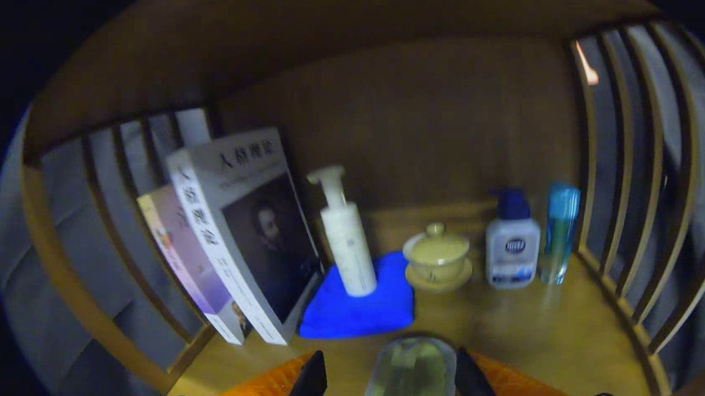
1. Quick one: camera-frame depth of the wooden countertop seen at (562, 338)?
It's roughly 17.2 cm from the lens.
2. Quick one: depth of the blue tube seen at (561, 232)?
It's roughly 22.9 cm from the lens.
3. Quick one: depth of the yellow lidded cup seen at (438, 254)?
It's roughly 28.5 cm from the lens.
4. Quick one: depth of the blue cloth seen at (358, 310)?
It's roughly 27.5 cm from the lens.
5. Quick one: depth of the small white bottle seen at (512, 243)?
It's roughly 24.7 cm from the lens.
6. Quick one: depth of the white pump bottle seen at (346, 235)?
It's roughly 29.5 cm from the lens.
